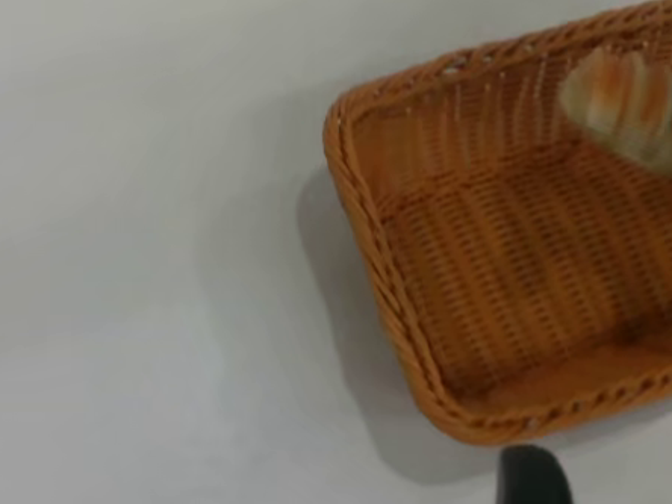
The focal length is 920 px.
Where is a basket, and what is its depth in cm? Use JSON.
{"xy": [525, 276], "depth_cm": 53.1}
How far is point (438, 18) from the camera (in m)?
0.60
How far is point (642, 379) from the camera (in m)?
0.44
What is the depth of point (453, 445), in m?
0.48
